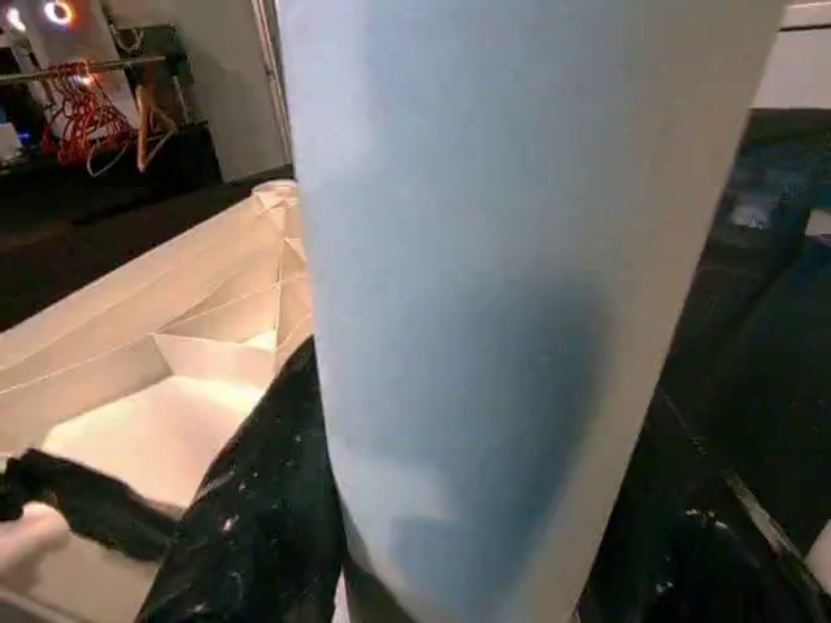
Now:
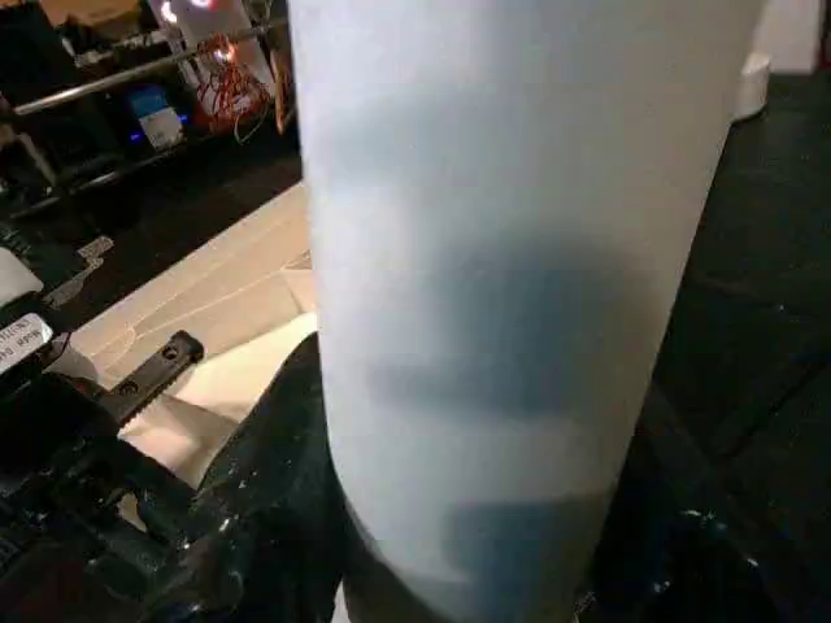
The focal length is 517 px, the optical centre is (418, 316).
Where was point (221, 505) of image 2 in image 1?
on the gripper
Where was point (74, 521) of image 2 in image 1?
out of view
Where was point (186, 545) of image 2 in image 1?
on the gripper
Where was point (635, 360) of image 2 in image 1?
on the gripper
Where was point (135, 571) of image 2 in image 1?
out of view
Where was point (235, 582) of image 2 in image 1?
on the gripper
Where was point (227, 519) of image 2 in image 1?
on the gripper
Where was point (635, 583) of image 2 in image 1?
on the gripper
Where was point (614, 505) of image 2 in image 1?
on the gripper
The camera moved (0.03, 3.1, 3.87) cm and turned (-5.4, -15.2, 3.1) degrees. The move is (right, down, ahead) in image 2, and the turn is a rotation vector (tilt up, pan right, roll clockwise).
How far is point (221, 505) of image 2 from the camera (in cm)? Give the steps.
Same point in image 1: it moves with the camera, so can't triangulate
Depth by eye ≈ 5.7 cm
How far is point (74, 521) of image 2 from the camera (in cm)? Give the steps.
Same point in image 1: out of view, so can't triangulate
Depth by eye ≈ 18.4 cm
